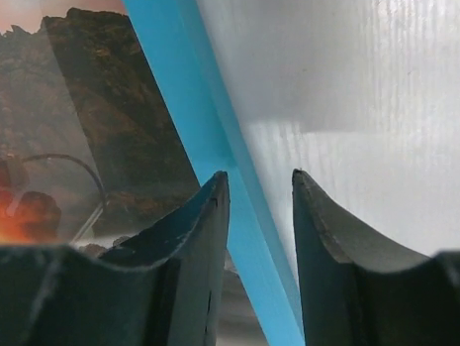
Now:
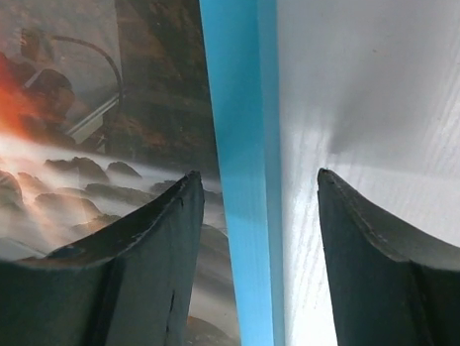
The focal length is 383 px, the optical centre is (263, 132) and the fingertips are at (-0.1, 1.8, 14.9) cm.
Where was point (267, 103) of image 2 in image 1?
[233, 135]
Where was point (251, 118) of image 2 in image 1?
[224, 153]
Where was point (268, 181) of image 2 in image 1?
[255, 203]
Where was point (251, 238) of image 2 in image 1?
[256, 259]
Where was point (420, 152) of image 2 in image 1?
[371, 138]
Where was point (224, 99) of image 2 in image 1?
[196, 145]
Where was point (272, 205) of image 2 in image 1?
[263, 219]
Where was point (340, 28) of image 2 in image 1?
[272, 60]
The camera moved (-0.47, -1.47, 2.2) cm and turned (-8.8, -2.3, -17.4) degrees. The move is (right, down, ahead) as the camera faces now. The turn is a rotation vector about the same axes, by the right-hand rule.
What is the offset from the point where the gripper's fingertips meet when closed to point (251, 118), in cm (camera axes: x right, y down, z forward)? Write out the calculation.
In image 1: (224, 153)
Lens distortion: small
With the camera's turn undone = (224, 153) rotated by (8.8, 2.3, 17.4) degrees = (243, 85)
Parallax in y = 85 - 118 = -33 px
Pixels from centre = 85 - 132 = -47 px
Depth = (focal length × move down - pixels from centre × move ahead) / parallax = (383 × (-1.47) - (-47) × 2.2) / (-33) = (-563.01 - (-103.4)) / (-33) = -459.61 / (-33) = 13.9 cm
Right of the camera = (x - centre x) × depth / focal length = (251 - 263) × 13.9 / 383 = -0.4 cm
Down from the camera = (y - centre y) × depth / focal length = (118 - 132) × 13.9 / 383 = -0.5 cm
From the fingertips = (right, down, depth) - fingertips = (-0.4, -0.5, 13.9) - (-0.1, 1.8, 14.9) = (-0.3, -2.3, -1.0) cm
Would closing now pinch that exact spot? no
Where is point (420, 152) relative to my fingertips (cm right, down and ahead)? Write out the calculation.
In image 1: (371, 138)
Lens distortion: small
With the camera's turn undone = (371, 138) rotated by (8.8, 2.3, 17.4) degrees = (390, 115)
Parallax in y = 115 - 152 = -37 px
Pixels from centre = 115 - 132 = -17 px
Depth = (focal length × move down - pixels from centre × move ahead) / parallax = (383 × (-1.47) - (-17) × 2.2) / (-37) = (-563.01 - (-37.4)) / (-37) = -525.61 / (-37) = 14.2 cm
Right of the camera = (x - centre x) × depth / focal length = (420 - 263) × 14.2 / 383 = 5.8 cm
Down from the camera = (y - centre y) × depth / focal length = (152 - 132) × 14.2 / 383 = 0.7 cm
From the fingertips = (right, down, depth) - fingertips = (5.8, 0.7, 14.2) - (-0.1, 1.8, 14.9) = (5.9, -1.1, -0.7) cm
Would closing now pinch that exact spot? no
